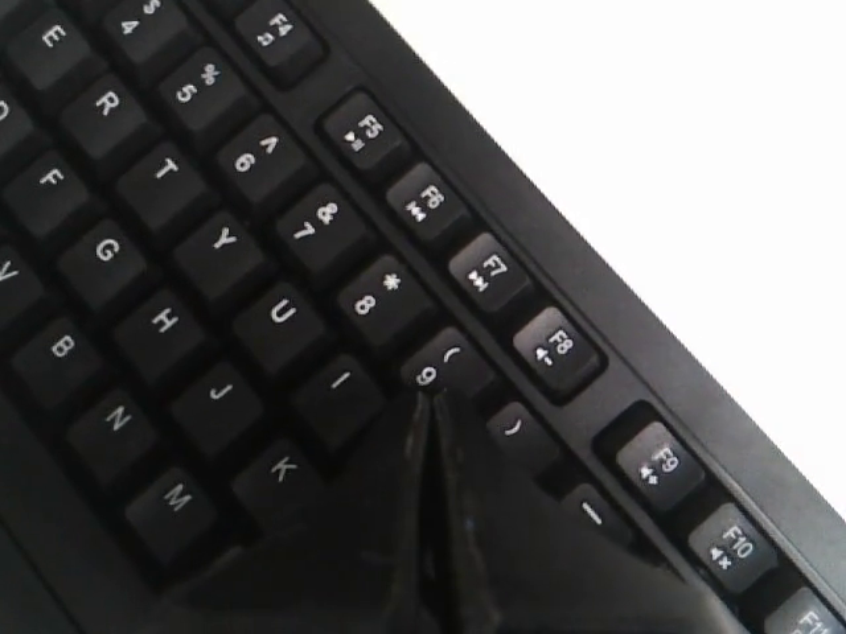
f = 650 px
For the jaws to point directly at the keyboard at column 251, row 247, the camera frame direction is up.
To reach the keyboard at column 251, row 247, the hand has to go left.
